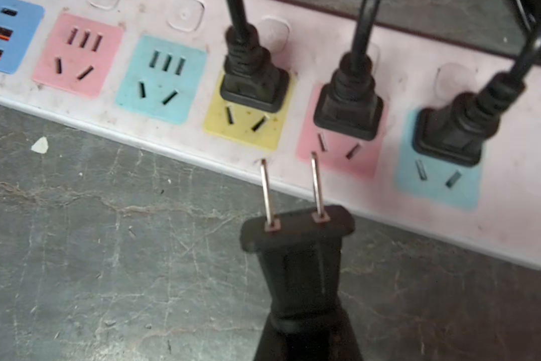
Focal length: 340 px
**Question:** Which piece, right or left, would the pink socket seen at (x=78, y=53) land in if the picture were sliced top to bottom at a point between the pink socket seen at (x=78, y=53) and the teal socket seen at (x=160, y=77)?
**Answer:** left

**Question:** Measuring sideways from the power strip seen at (x=528, y=179), which edge of the frame, left or right, could a ruler reach only in the longest distance?
**Answer:** left

**Question:** Is it accurate to tell a viewer of this photo that the black two-prong plug seen at (x=297, y=242) sits on the right side of the power strip seen at (x=528, y=179)?
**Answer:** no

**Question:** Relative to the teal socket seen at (x=160, y=77), is steering to the left a move away from or toward it?
**Answer:** toward

**Question:** From the camera's view, the space between the pink socket seen at (x=78, y=53) and the black two-prong plug seen at (x=297, y=242) lies on which side of the black two-prong plug seen at (x=297, y=242), right or left?
**Answer:** left

**Question:** Would a line sliding down from the top of the photo reach the pink socket seen at (x=78, y=53) before the power strip seen at (x=528, y=179)?
**Answer:** yes

